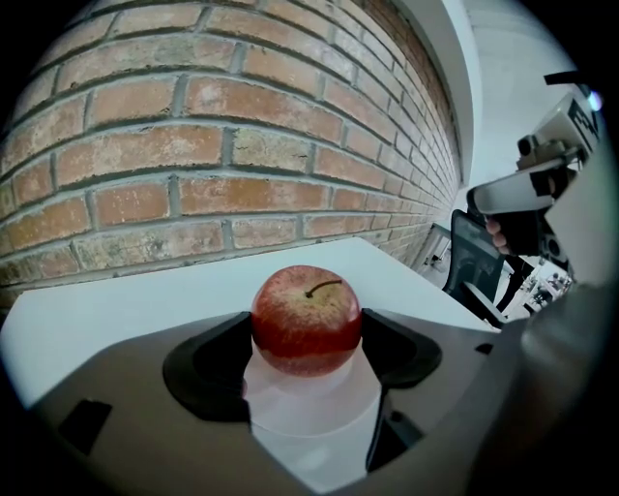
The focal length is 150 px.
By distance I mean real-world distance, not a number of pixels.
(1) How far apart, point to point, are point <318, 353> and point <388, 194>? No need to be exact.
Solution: The 3D distance between point <318, 353> and point <388, 194> comes to 425 millimetres.
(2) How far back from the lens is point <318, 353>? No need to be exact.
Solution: In this image, the depth of point <318, 353> is roughly 75 millimetres.
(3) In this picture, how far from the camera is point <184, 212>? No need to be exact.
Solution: Relative to the camera, point <184, 212> sits at a depth of 141 millimetres.
